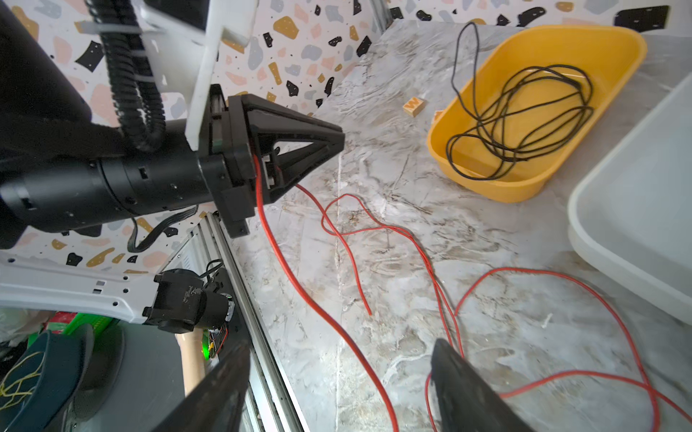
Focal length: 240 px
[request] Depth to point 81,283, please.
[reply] 327 millimetres
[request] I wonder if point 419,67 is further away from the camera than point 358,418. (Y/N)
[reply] Y
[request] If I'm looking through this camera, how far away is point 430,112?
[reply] 467 millimetres
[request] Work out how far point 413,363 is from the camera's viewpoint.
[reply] 308 millimetres
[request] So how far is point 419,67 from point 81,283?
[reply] 685 millimetres
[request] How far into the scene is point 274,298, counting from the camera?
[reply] 458 millimetres
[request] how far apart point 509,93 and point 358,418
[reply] 507 millimetres
